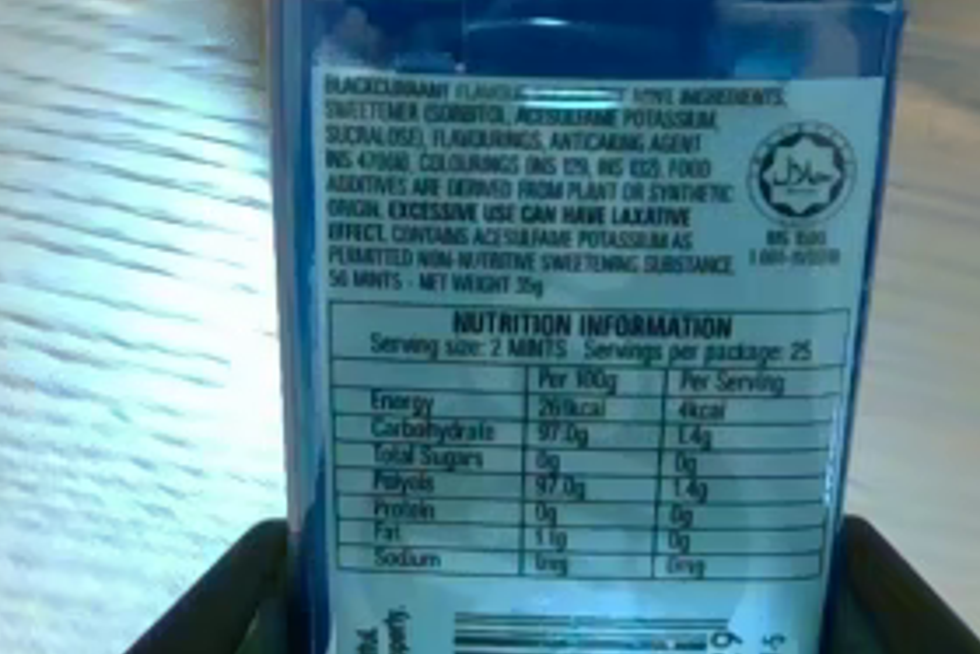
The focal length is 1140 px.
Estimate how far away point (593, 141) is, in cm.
6.8
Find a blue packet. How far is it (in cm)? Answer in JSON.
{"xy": [582, 113], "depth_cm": 6.8}
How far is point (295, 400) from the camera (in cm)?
7.5
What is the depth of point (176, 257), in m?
0.12
